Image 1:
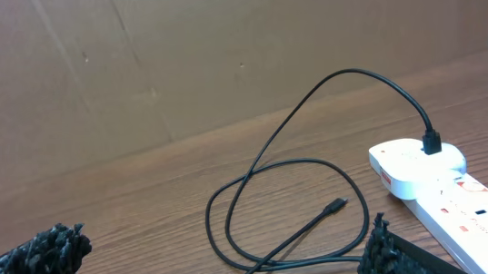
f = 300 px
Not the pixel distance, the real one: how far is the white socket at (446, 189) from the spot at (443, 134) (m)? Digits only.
0.148

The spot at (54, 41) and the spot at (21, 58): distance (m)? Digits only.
0.083

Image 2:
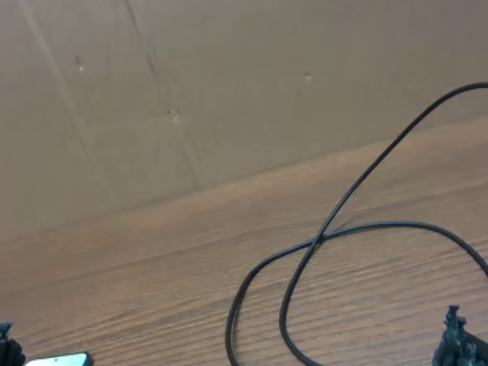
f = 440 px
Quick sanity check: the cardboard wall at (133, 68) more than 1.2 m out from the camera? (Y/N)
N.

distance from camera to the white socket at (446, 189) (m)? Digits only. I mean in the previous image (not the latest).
0.291

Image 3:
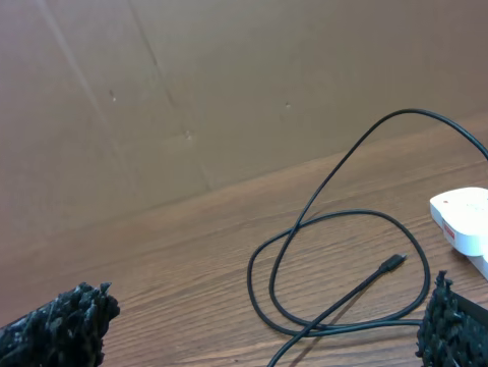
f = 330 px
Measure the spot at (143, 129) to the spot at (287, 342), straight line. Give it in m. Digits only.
0.468

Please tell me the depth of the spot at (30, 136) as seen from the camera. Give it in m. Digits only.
0.651

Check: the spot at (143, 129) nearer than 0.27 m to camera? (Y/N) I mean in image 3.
N.

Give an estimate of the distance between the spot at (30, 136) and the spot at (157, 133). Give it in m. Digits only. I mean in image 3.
0.243

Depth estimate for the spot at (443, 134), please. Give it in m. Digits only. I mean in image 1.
0.408

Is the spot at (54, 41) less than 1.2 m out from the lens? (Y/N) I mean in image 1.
Y.

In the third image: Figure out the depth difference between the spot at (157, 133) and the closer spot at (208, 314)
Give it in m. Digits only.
0.265

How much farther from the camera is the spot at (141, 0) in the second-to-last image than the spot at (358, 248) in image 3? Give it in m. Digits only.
0.193

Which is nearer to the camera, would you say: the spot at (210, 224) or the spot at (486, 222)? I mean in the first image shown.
spot at (486, 222)

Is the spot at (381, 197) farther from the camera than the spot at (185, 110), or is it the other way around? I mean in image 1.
spot at (185, 110)

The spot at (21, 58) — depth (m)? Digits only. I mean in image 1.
0.558

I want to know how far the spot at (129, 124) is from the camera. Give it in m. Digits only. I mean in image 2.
0.632

